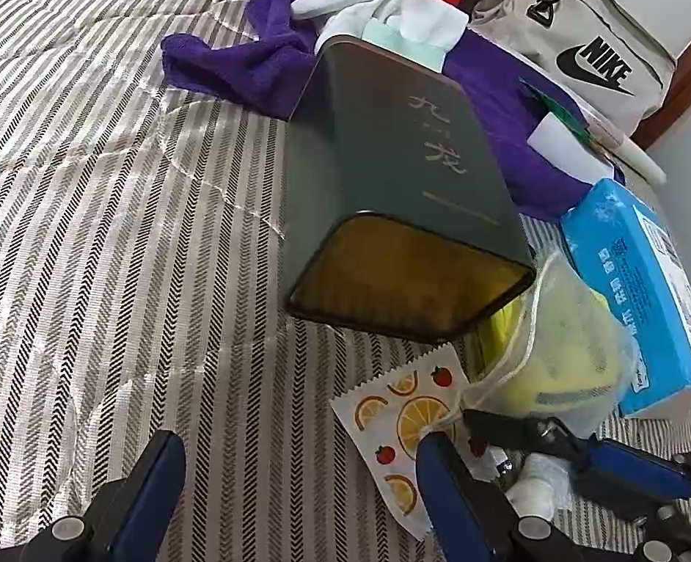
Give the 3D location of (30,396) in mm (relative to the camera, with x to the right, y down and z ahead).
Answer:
(-97, 34, 111)

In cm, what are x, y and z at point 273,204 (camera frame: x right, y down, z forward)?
(-3.2, -3.5, 20.0)

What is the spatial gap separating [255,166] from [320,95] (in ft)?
0.163

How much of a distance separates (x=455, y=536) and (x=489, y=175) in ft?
0.435

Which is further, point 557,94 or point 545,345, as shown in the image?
point 557,94

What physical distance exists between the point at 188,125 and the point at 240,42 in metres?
0.106

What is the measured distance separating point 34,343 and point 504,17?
556 millimetres

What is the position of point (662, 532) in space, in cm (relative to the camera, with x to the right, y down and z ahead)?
(13.7, 9.9, 13.2)

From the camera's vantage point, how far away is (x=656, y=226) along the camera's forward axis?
0.288 meters

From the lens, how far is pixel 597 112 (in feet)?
1.615

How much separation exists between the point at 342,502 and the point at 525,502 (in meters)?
0.075

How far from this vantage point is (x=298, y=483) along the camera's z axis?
0.454 feet

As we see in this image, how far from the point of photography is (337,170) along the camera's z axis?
0.453ft

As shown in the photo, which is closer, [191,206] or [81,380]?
[81,380]

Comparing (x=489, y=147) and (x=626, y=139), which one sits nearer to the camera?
(x=489, y=147)

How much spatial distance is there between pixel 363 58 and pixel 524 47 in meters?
0.387

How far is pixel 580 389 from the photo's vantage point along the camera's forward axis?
0.560 feet

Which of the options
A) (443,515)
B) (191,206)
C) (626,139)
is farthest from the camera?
(626,139)

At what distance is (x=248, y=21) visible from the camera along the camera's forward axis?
28.6cm

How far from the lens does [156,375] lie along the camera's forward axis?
13.5 centimetres

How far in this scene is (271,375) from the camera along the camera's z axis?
0.154 meters

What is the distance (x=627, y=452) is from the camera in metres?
0.174

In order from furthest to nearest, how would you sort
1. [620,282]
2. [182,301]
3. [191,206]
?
[620,282], [191,206], [182,301]
